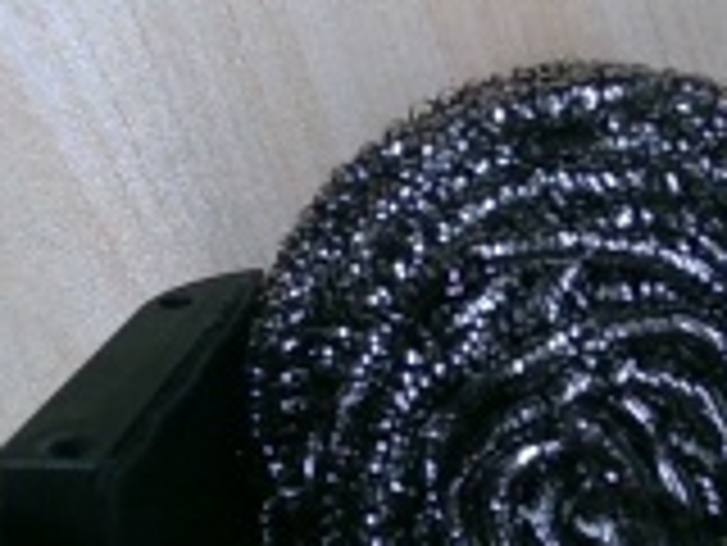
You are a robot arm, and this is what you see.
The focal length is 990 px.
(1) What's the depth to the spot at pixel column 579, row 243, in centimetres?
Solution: 7.1 centimetres
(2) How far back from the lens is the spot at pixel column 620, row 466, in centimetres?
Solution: 7.0 centimetres
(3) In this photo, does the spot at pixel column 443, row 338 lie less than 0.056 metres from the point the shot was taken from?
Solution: no
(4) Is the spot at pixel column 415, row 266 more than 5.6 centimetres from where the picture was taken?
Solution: yes
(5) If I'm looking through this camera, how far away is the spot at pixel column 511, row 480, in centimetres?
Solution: 7.2 centimetres
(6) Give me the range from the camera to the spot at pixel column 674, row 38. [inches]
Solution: 4.1 inches
